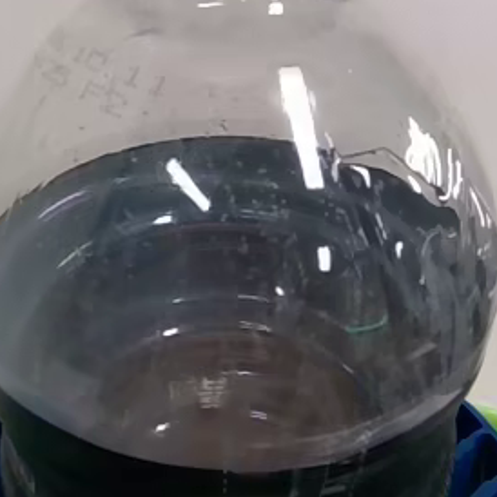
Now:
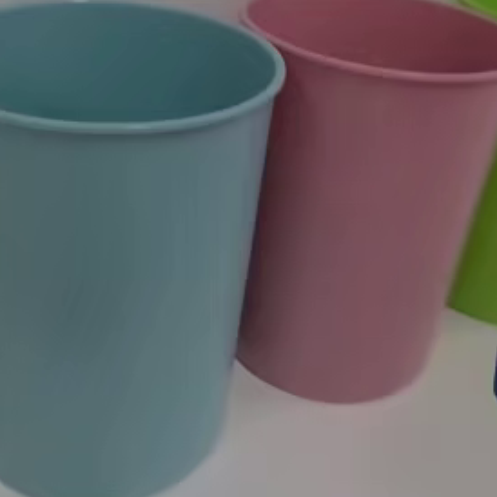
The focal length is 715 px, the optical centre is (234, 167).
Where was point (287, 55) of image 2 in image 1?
out of view
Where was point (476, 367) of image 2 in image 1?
out of view
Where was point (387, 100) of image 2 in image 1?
out of view
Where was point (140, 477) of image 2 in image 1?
out of view
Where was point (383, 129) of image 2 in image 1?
out of view
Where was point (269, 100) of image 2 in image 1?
out of view
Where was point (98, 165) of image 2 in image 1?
out of view
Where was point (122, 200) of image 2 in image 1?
out of view
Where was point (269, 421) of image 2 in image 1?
out of view
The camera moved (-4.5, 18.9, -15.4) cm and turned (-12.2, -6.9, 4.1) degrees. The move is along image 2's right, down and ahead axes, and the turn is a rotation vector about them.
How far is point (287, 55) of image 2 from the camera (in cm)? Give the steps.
Same point in image 1: out of view, so can't triangulate
Depth by eye ≈ 35.3 cm
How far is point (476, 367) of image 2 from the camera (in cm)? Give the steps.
Same point in image 1: out of view, so can't triangulate
Depth by eye ≈ 48.5 cm
